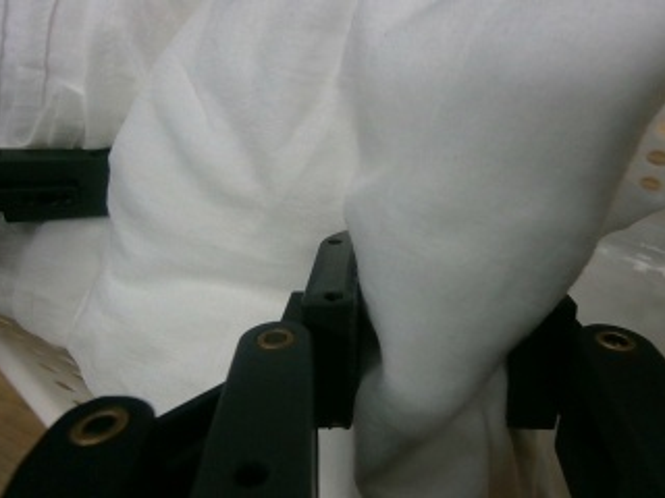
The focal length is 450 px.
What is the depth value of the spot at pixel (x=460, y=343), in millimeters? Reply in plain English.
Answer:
The depth of the spot at pixel (x=460, y=343) is 69 millimeters.
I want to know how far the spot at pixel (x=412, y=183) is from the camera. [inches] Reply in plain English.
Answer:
The depth of the spot at pixel (x=412, y=183) is 2.8 inches.
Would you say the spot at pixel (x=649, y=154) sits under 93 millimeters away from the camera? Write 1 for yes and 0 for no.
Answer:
0
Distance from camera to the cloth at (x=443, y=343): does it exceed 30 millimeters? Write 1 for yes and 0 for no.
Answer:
1
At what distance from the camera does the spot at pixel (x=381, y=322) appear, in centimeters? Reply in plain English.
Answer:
The range from the camera to the spot at pixel (x=381, y=322) is 7.7 centimeters.
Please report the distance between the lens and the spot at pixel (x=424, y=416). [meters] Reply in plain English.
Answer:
Looking through the camera, the spot at pixel (x=424, y=416) is about 0.074 meters away.
